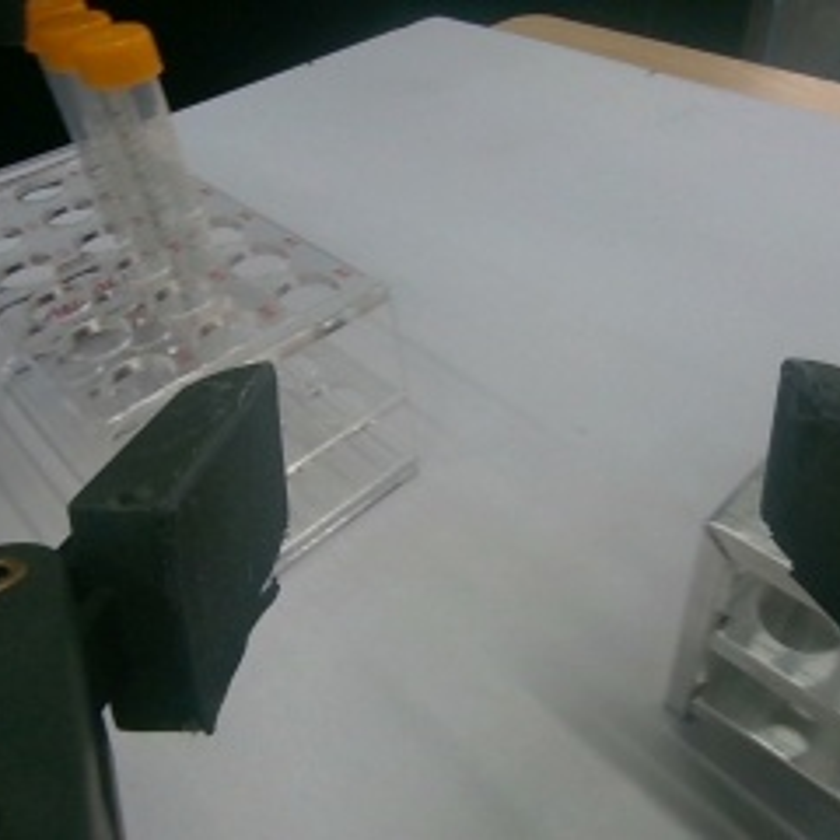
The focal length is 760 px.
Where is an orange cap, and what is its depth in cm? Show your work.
Location: (120, 61)
Edge pixels: (78, 69), (155, 47)
Apparent span = √((155 − 78)² + (69 − 47)²) = 80 px
Real span ≈ 2.1 cm
Distance = focal length × real span ÷ apparent span = 760 × 2.1 ÷ 80 = 19.9 cm
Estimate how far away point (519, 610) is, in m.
0.208
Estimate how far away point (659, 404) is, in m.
0.262
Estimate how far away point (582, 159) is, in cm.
39.6
